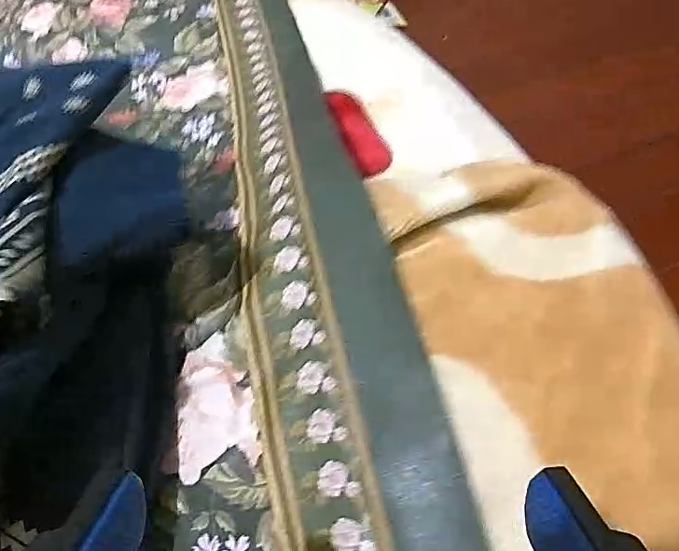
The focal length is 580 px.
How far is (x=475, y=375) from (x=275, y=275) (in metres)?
0.086

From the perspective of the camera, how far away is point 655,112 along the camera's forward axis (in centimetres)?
93.8

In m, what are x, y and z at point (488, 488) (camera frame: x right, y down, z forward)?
(0.043, 0.061, 0.154)

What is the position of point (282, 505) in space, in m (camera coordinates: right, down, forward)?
(-0.018, 0.072, 0.169)

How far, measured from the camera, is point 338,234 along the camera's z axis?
0.224 m

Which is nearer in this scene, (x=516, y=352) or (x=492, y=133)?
(x=516, y=352)

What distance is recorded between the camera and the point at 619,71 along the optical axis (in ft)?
3.358

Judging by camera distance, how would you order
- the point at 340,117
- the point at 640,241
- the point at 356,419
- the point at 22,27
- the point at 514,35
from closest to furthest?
the point at 356,419
the point at 340,117
the point at 22,27
the point at 640,241
the point at 514,35

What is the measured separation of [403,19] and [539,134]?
0.517 meters

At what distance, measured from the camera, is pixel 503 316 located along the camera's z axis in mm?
191

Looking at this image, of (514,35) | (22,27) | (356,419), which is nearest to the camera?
(356,419)

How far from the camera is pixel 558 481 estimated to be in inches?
3.81

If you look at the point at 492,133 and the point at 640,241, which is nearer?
the point at 492,133

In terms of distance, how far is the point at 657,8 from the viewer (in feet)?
3.714

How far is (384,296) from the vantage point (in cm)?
20.1

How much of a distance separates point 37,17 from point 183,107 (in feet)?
0.741

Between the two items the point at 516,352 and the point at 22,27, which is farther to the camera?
the point at 22,27

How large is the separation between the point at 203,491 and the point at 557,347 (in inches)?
5.10

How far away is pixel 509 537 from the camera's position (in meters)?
0.145

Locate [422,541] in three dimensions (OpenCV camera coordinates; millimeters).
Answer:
(24, 73, 146)

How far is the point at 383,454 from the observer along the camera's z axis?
0.164m

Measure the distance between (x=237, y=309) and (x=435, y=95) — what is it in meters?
0.238

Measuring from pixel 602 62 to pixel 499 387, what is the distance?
1113mm
